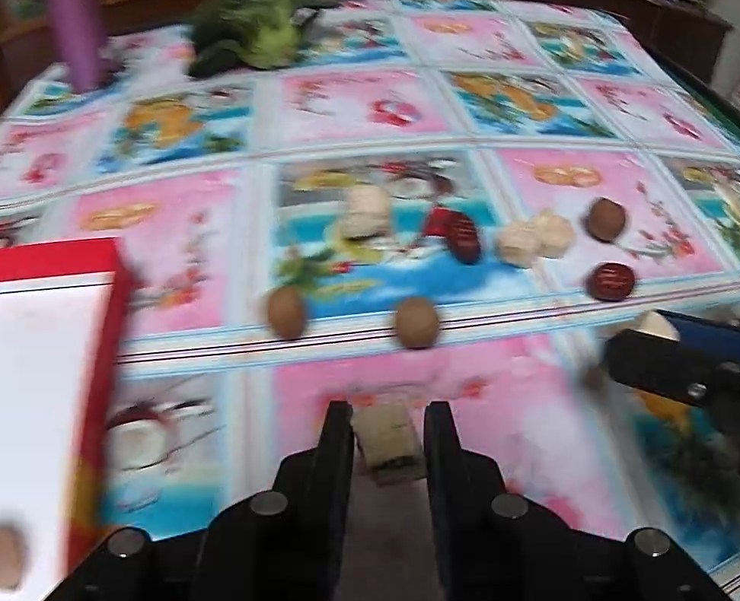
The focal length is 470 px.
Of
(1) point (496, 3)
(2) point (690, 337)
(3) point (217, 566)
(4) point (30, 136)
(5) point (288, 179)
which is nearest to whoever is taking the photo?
(3) point (217, 566)

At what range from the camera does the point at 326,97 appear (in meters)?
0.347

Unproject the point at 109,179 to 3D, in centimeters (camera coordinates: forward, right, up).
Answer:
(28.0, -18.0, 8.3)

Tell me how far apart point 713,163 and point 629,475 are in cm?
31.8

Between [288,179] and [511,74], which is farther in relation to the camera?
[511,74]

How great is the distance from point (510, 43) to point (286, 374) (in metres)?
0.455

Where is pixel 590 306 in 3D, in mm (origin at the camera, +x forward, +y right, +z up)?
(210, 107, -3)

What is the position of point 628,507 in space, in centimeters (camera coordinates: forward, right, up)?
(14.5, 9.7, -7.8)

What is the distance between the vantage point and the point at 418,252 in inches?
9.15

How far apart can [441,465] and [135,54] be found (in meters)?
0.581

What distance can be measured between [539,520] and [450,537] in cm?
1.6

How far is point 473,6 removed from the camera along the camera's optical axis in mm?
499

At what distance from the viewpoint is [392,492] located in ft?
0.506

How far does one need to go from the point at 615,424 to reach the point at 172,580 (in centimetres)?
17.0

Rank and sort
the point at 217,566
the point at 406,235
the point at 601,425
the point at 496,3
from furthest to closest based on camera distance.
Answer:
the point at 496,3 > the point at 406,235 > the point at 601,425 > the point at 217,566

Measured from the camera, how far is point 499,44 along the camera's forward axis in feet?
1.465

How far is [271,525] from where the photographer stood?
73 millimetres

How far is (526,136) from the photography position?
311mm

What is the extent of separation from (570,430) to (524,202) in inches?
5.65

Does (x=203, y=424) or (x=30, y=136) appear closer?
(x=203, y=424)

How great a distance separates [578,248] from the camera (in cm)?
23.7

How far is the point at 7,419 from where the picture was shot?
0.158 meters

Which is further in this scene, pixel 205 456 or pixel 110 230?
pixel 110 230
